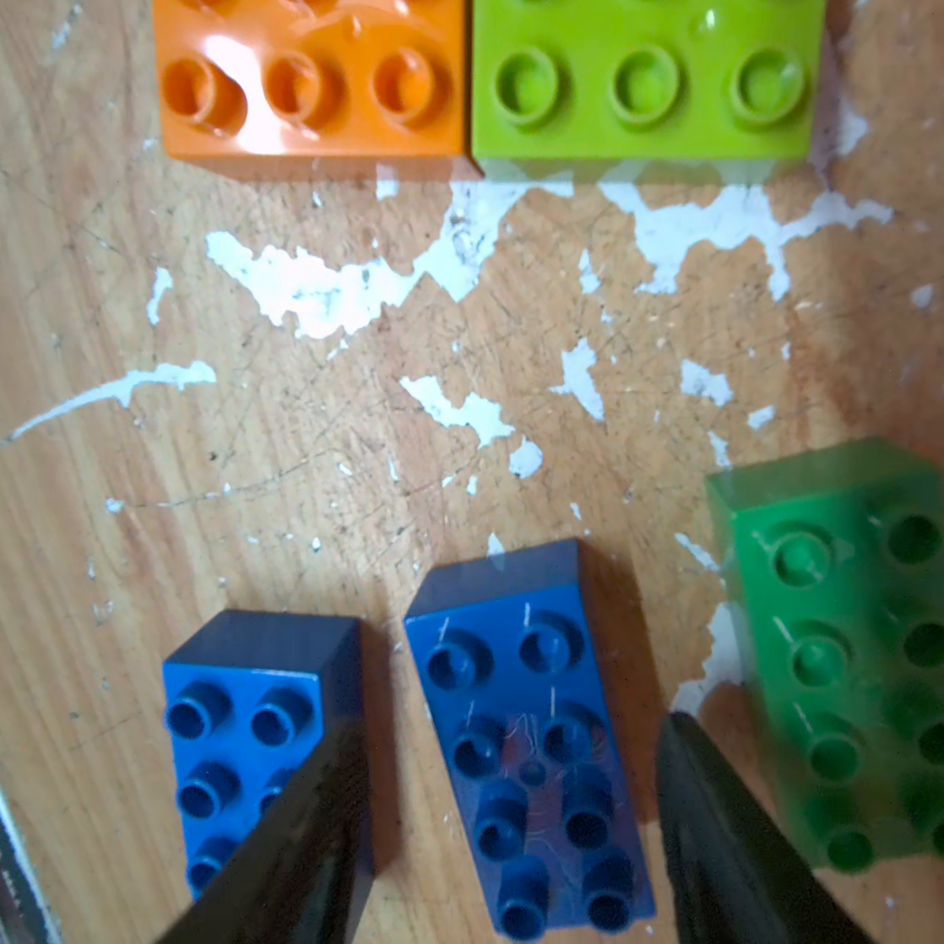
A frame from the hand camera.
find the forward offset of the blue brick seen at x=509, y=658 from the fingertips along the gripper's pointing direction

0.009 m

